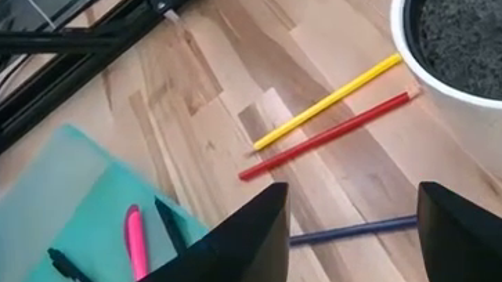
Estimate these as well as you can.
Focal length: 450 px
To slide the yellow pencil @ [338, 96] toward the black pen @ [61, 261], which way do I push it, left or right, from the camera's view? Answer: left
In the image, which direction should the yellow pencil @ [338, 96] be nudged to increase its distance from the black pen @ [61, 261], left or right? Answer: right
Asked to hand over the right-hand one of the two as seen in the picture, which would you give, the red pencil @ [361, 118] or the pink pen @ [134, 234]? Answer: the red pencil
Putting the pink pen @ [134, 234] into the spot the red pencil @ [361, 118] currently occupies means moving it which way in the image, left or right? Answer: right
